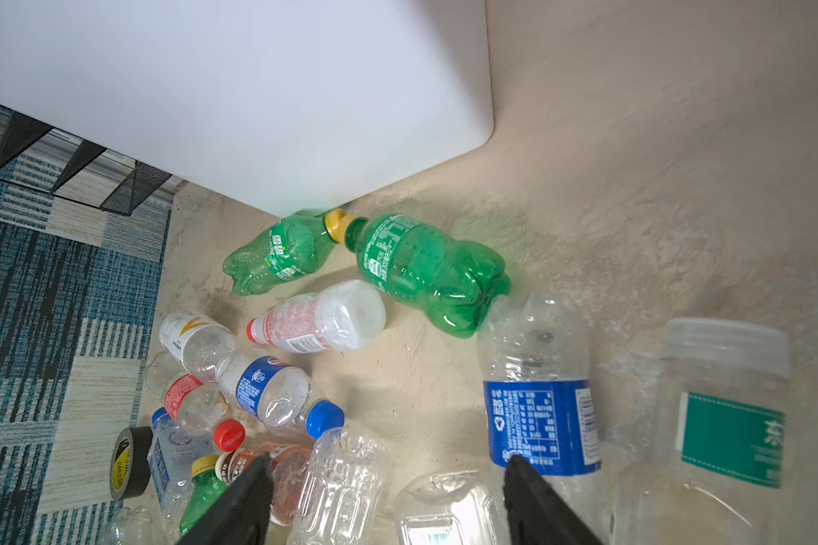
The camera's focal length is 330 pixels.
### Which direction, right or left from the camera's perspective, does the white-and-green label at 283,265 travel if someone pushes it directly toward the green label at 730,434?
Right

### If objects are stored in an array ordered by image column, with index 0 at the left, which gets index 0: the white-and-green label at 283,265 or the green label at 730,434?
The white-and-green label

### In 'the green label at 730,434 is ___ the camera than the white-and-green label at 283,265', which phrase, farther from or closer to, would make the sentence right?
Closer to

